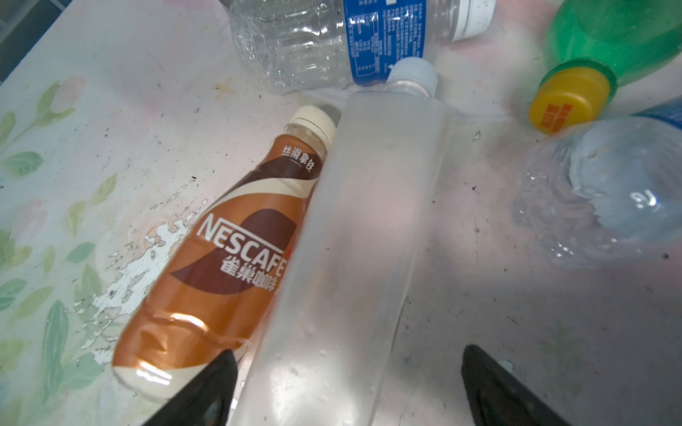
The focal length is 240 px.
Sweeping right in the camera image, does the gripper travel away from or toward the brown bottle at [200, 314]? Answer: away from
To put the cap at [572, 96] at the image centre by turning the camera, should the camera turn left or right? Answer: right
After rotating the image 360 degrees, does the brown bottle at [200, 314] appear to the left of the cap at [572, 96]? Answer: yes
